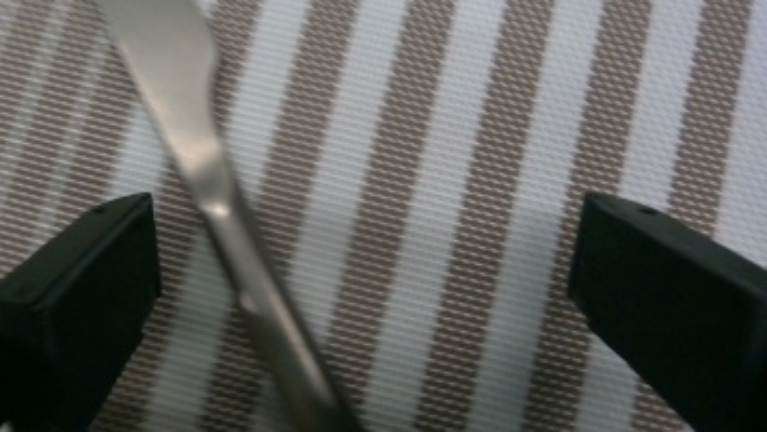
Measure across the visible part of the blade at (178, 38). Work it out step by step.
True size ≈ 2.1 cm
Endpoints: (125, 64), (207, 25)
Size in the image = √((207 - 125)² + (64 - 25)²) = 91 px
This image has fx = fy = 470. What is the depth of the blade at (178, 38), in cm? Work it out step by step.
Distance = focal length × true size / size in the image = 470 × 2.1 / 91 = 10.8 cm
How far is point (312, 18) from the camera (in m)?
0.112
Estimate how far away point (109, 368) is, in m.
0.071
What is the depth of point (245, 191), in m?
0.106
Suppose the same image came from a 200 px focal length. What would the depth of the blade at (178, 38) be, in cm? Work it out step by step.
Distance = focal length × true size / size in the image = 200 × 2.1 / 91 = 4.6 cm
